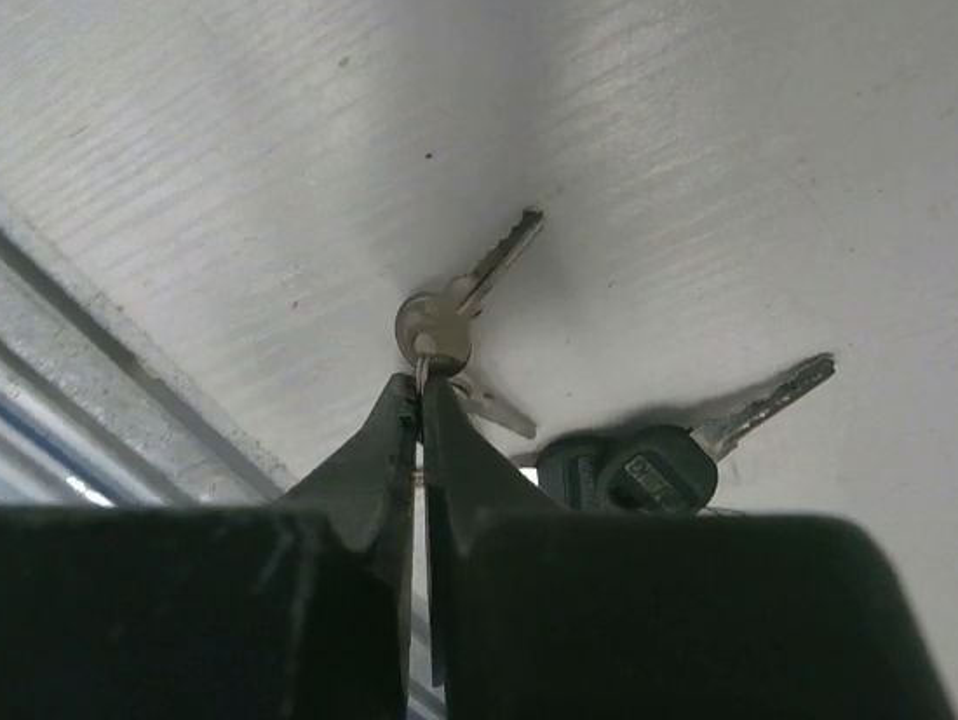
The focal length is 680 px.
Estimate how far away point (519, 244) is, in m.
0.142
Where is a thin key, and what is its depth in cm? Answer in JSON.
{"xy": [716, 436], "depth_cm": 16.8}
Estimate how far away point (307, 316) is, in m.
0.160
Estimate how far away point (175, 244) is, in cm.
15.0
